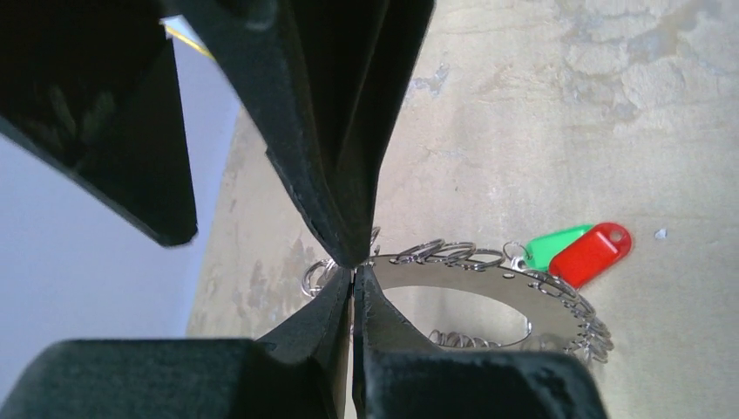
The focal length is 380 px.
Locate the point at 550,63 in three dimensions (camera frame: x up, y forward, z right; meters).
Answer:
(0.112, 0.278, 0.131)

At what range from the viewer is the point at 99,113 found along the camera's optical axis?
0.110 metres

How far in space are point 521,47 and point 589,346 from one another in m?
0.229

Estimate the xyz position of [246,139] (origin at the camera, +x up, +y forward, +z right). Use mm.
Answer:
(125, 634, -219)

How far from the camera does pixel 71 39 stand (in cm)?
10.3

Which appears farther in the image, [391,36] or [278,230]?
[278,230]

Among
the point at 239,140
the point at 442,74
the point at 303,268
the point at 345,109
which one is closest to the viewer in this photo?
the point at 345,109

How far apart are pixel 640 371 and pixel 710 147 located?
123 mm

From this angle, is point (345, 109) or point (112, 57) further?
point (112, 57)

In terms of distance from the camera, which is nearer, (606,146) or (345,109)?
(345,109)

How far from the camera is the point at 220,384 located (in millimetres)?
31

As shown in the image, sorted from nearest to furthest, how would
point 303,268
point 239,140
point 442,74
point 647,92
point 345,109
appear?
1. point 345,109
2. point 647,92
3. point 442,74
4. point 303,268
5. point 239,140

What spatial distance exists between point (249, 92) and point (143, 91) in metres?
0.085

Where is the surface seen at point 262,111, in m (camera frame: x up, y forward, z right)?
(0.018, 0.065, -0.020)

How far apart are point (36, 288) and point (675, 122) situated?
0.692m

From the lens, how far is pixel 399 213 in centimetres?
33.7

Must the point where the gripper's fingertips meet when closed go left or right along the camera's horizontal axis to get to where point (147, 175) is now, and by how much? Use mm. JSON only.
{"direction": "left", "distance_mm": 68}

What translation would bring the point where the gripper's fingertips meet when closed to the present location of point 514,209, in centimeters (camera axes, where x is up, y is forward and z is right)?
(2.7, 11.4, 10.6)

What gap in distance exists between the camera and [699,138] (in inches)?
7.92

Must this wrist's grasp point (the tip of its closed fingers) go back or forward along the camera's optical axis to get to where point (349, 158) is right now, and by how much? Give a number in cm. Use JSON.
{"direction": "back", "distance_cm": 5.5}

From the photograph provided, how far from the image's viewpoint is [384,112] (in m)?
0.101

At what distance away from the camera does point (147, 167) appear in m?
0.125

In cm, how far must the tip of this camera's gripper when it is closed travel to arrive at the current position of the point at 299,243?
29.3

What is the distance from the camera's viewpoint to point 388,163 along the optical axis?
369 mm

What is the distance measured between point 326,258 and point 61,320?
1.323 ft

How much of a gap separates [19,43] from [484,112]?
28.1cm

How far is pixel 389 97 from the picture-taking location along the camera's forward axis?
10.0 centimetres
